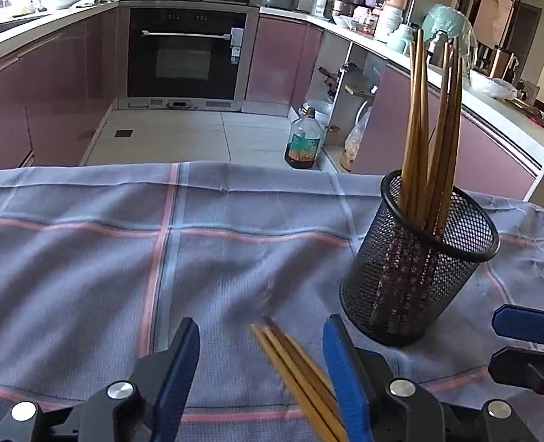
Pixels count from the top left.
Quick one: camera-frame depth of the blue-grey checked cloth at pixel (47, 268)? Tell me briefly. Around 20.7 cm.
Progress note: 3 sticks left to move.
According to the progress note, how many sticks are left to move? There are 3 sticks left to move.
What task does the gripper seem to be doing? It seems to be moving thin wooden sticks into or out of the black mesh holder.
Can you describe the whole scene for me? A black mesh holder with several brown sticks standing in it sits on a cloth-covered surface, and more sticks are between dark gripper fingers at the bottom of the view. Behind the surface is a kitchen with mauve cabinets, a built-in oven and a tiled floor. A bottle and other items can be seen in the background.
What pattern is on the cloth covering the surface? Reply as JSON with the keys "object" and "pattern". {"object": "cloth", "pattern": "crossing pinkish stripes on blue-grey"}
